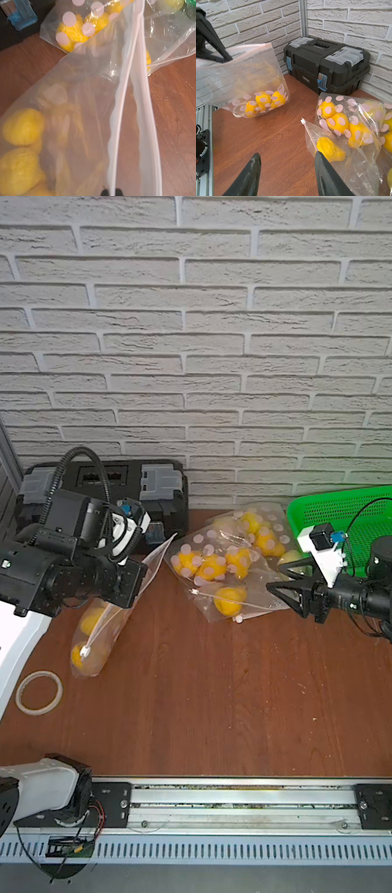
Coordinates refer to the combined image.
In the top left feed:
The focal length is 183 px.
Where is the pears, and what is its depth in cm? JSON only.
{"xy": [21, 126], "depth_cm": 32.9}
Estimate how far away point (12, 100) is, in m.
0.410
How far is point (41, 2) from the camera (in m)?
0.351
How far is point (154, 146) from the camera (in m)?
0.106
